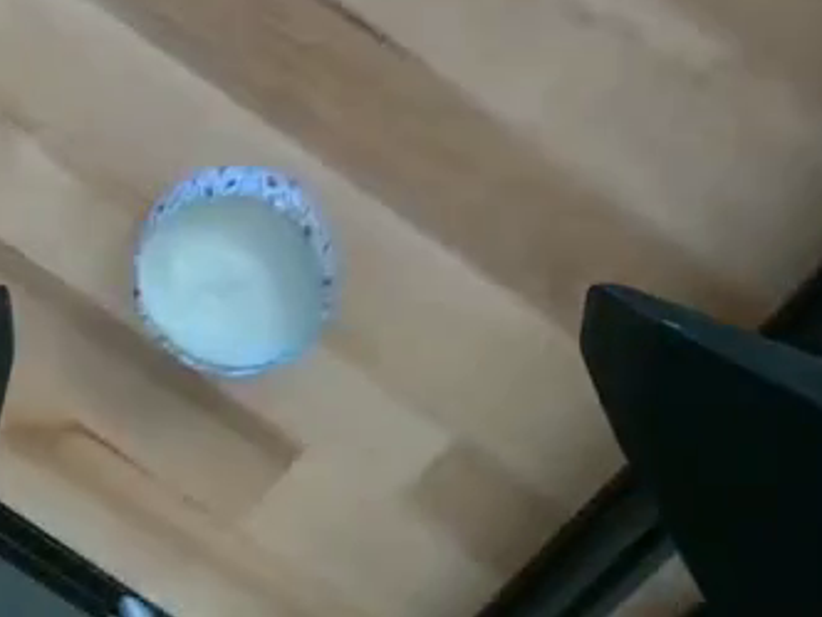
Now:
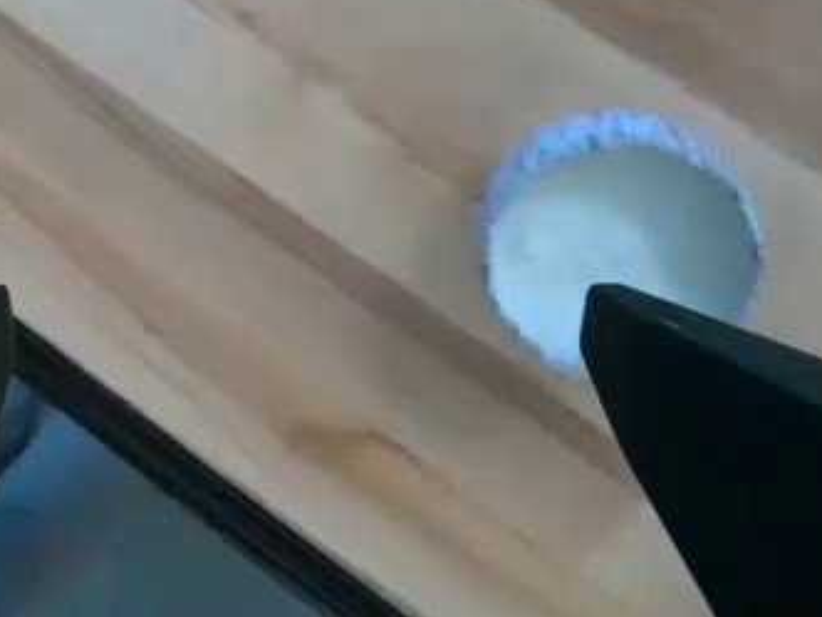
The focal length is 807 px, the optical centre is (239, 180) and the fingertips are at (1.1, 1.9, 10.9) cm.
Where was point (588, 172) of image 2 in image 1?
[205, 217]
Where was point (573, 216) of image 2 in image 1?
[202, 250]
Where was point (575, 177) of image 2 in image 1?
[197, 220]
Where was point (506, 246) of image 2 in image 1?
[151, 274]
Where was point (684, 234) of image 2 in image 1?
[277, 264]
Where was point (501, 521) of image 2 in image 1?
[178, 491]
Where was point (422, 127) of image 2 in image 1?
[105, 170]
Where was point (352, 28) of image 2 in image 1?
[46, 87]
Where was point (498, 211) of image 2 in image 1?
[143, 246]
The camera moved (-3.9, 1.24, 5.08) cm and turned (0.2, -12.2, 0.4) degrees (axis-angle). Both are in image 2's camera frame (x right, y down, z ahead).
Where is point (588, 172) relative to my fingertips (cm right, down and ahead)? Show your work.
In image 1: (205, 217)
Lens distortion: small
Corrected for the turn = (205, 217) rotated by (-0.2, 12.2, -0.4) degrees = (378, 220)
Shift in x = 378 - 588 = -210 px
Pixels from centre = 378 - 239 = 139 px
Depth = (focal length × move right - pixels from centre × move ahead) / shift = (807 × (-3.9) - 139 × 5.08) / (-210) = (-3147.3 - 706.12) / (-210) = -3853.42 / (-210) = 18.3 cm
Right of the camera = (x - centre x) × depth / focal length = (588 - 239) × 18.3 / 807 = 7.9 cm
Down from the camera = (y - centre y) × depth / focal length = (172 - 180) × 18.3 / 807 = -0.2 cm
Offset = (right, down, depth) - fingertips = (7.9, -0.2, 18.3) - (1.1, 1.9, 10.9) = (6.8, -2.1, 7.4) cm
Would closing now pinch that exact spot? no
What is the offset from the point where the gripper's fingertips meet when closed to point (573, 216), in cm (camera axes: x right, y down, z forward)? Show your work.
In image 1: (202, 250)
Lens distortion: small
Corrected for the turn = (202, 250) rotated by (-0.2, 12.2, -0.4) degrees = (376, 253)
Shift in x = 376 - 573 = -197 px
Pixels from centre = 376 - 239 = 137 px
Depth = (focal length × move right - pixels from centre × move ahead) / shift = (807 × (-3.9) - 137 × 5.08) / (-197) = (-3147.3 - 695.96) / (-197) = -3843.26 / (-197) = 19.5 cm
Right of the camera = (x - centre x) × depth / focal length = (573 - 239) × 19.5 / 807 = 8.1 cm
Down from the camera = (y - centre y) × depth / focal length = (216 - 180) × 19.5 / 807 = 0.9 cm
Offset = (right, down, depth) - fingertips = (8.1, 0.9, 19.5) - (1.1, 1.9, 10.9) = (7.0, -1.0, 8.6) cm
Would closing now pinch that exact spot? no
